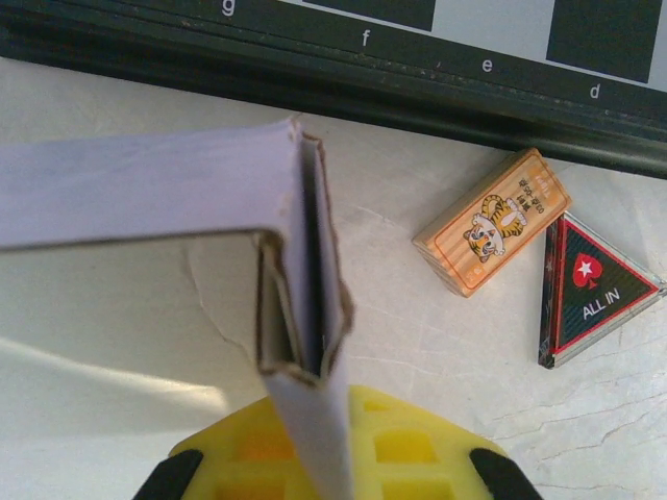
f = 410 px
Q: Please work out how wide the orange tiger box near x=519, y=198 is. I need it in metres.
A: 0.029 metres
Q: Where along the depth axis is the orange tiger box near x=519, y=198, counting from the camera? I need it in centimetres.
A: 16.1 centimetres
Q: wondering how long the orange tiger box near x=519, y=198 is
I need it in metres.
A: 0.061 metres
